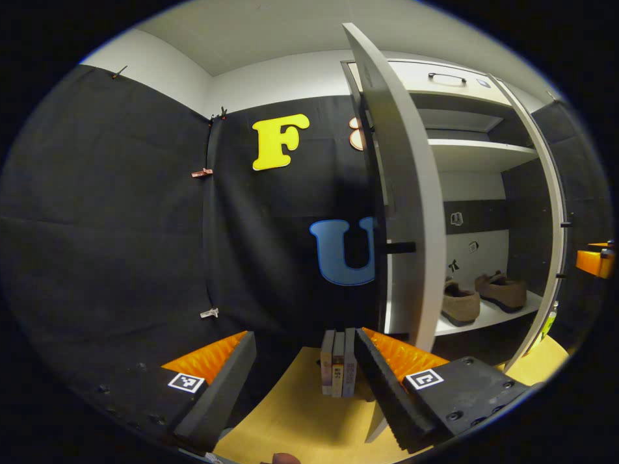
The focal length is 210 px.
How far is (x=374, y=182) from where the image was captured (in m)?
0.379

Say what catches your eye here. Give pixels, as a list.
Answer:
- wooden floor [295, 420]

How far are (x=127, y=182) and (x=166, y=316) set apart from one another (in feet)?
1.838

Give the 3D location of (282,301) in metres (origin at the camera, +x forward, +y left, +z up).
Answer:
(0.908, 0.123, -0.364)

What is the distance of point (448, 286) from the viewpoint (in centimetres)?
44.8

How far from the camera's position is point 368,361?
0.327ft

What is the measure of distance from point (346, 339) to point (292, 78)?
1475mm

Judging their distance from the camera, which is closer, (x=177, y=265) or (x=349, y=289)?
(x=177, y=265)

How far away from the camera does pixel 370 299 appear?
0.850 m

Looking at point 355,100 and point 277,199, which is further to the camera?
point 277,199

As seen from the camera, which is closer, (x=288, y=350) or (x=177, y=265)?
(x=177, y=265)

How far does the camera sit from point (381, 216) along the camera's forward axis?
36.7 centimetres

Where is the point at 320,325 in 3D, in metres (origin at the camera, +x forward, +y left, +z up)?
(0.886, -0.054, -0.501)

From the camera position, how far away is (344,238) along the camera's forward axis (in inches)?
34.28

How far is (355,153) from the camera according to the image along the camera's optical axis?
85.3cm

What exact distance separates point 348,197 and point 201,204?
65.9cm

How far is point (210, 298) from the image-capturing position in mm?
833

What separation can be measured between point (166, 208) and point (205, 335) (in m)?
0.645
